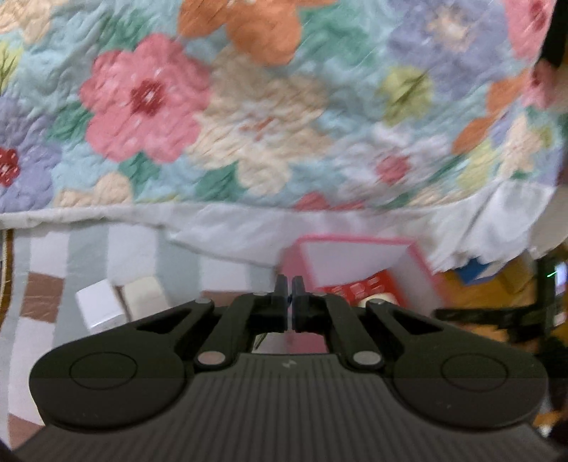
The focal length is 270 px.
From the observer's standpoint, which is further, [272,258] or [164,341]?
[272,258]

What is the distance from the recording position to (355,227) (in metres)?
0.401

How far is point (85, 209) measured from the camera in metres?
0.259

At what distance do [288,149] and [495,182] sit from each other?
1.708 feet

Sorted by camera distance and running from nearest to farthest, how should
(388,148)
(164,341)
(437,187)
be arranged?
1. (164,341)
2. (388,148)
3. (437,187)

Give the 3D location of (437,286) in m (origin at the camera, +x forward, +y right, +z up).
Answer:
(0.343, 0.225, -0.100)

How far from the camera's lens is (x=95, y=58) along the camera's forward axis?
197mm

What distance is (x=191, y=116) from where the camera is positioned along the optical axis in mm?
284

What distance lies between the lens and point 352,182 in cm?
32.0

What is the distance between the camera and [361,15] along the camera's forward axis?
0.651 feet

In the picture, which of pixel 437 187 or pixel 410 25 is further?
pixel 437 187

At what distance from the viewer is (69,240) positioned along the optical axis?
279 millimetres

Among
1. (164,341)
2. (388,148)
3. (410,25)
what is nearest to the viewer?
(164,341)

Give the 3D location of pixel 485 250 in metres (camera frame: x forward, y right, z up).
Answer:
(0.481, 0.453, -0.070)

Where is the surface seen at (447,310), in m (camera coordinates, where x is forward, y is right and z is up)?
(0.306, 0.225, -0.127)

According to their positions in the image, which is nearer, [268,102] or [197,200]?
[268,102]

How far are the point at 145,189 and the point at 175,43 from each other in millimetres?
180

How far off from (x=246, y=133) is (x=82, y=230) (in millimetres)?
265

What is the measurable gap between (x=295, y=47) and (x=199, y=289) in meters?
0.319

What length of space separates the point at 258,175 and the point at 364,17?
0.223m

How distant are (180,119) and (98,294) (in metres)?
0.235

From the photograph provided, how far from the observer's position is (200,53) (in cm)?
23.1

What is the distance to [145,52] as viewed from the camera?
231mm
